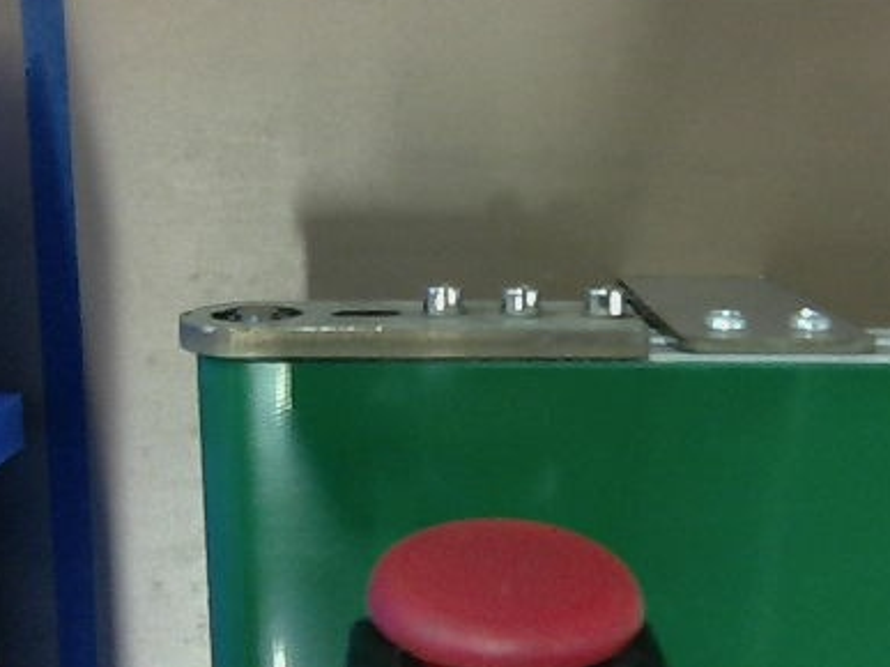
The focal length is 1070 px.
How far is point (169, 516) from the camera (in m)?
0.264
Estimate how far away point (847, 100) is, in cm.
24.0
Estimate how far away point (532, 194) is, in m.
0.246
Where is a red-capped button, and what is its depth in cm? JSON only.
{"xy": [481, 596], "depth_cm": 14.8}
